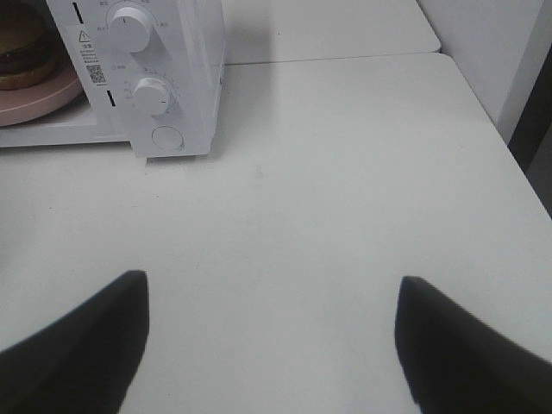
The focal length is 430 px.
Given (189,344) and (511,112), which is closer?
(189,344)

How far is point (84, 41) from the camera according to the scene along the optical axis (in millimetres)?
415

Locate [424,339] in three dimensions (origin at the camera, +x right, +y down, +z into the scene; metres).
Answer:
(0.035, 0.036, 0.104)

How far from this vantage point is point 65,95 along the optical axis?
53.7 centimetres

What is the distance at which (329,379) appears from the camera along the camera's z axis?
0.346 m

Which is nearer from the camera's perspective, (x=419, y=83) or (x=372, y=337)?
(x=372, y=337)

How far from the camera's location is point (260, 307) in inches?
15.50

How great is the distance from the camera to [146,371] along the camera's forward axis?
1.185 feet

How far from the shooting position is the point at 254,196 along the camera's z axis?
49.1 cm

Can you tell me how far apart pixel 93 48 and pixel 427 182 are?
1.237 feet

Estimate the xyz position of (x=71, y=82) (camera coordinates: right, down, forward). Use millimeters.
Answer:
(-256, -136, 542)

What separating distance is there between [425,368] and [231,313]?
1.002ft

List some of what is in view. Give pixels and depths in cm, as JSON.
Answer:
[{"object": "plate", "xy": [34, 99], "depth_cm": 52.2}]

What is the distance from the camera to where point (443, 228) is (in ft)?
1.460

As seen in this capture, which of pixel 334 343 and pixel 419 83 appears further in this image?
pixel 419 83

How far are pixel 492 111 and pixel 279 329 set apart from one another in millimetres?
405

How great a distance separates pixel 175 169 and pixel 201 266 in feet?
0.499

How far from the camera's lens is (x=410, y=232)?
0.443 metres
